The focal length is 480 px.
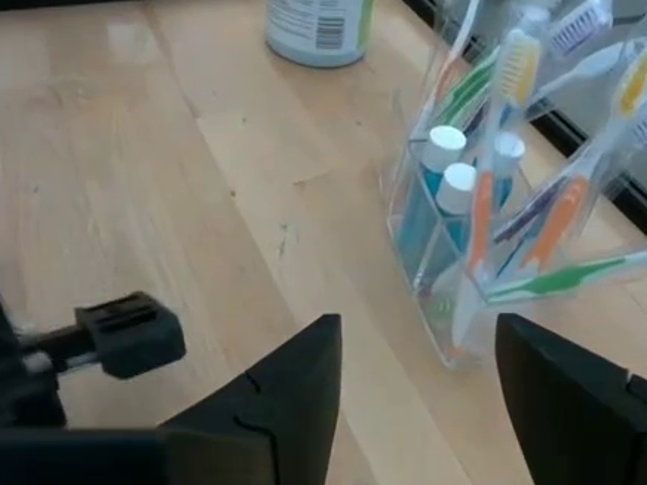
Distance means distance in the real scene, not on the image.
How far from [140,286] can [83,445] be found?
11.59 inches

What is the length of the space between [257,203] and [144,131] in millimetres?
120

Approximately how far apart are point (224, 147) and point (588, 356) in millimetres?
360

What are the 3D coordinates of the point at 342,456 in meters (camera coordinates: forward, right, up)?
(0.257, 0.010, -0.116)

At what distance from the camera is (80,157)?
381 millimetres

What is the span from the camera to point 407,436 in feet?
0.870

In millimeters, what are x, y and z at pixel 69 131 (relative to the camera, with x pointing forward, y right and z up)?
(398, -198, 87)

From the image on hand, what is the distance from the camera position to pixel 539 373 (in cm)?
7.9

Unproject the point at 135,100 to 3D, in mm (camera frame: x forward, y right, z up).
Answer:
(428, -159, 121)

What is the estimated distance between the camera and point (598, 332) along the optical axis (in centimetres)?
31.6

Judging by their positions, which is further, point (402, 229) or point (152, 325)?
point (402, 229)

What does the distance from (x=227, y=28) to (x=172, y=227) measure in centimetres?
27.0

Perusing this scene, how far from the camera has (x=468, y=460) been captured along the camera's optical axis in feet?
0.849

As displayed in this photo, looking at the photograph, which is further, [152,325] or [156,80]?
[156,80]

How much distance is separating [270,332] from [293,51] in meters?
0.297

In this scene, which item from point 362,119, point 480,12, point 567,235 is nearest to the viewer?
point 567,235

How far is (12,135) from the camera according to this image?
1.277 ft

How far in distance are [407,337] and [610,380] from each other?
24.1cm

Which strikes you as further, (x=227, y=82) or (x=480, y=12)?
(x=227, y=82)

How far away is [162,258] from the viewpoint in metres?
0.329

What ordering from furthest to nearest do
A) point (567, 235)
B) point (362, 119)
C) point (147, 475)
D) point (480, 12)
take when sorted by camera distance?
1. point (362, 119)
2. point (480, 12)
3. point (567, 235)
4. point (147, 475)

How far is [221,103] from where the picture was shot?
1.430 ft

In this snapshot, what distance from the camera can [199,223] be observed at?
34.9 centimetres
